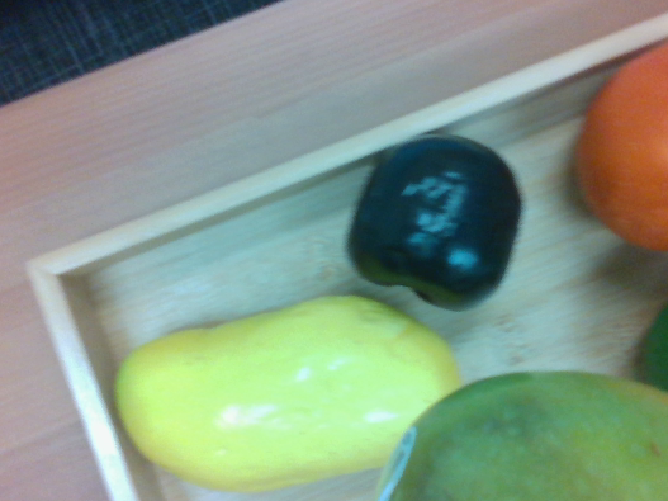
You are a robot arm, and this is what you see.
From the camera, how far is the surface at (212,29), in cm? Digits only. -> 29.7
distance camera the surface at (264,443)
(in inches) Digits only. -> 9.8
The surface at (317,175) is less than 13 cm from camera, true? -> no
